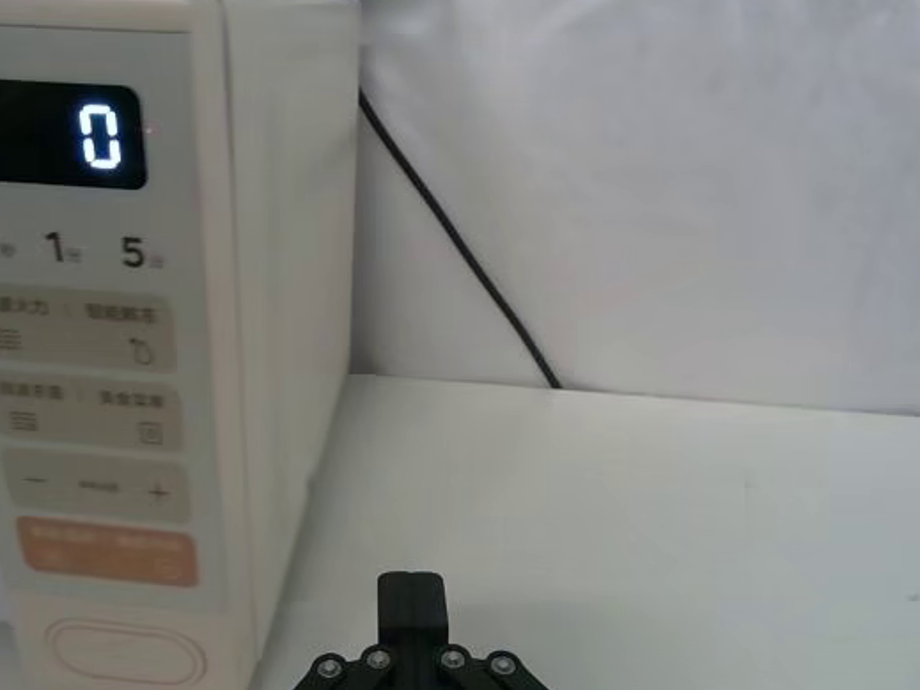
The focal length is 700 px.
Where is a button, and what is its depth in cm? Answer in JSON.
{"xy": [119, 651], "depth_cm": 24.5}
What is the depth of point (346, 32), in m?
0.361
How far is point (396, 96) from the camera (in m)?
0.433
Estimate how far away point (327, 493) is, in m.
0.400
